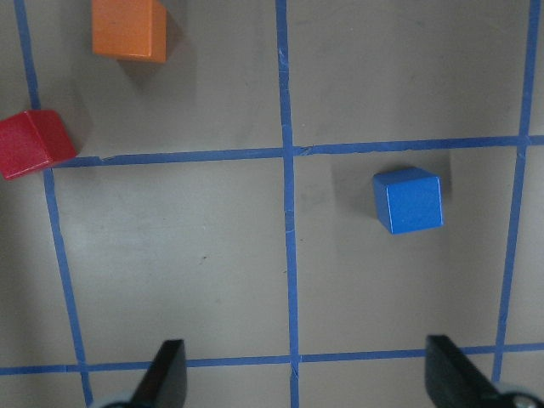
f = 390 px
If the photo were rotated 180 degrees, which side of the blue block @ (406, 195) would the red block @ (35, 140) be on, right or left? Right.
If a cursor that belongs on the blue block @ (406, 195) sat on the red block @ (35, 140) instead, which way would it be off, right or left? Left.
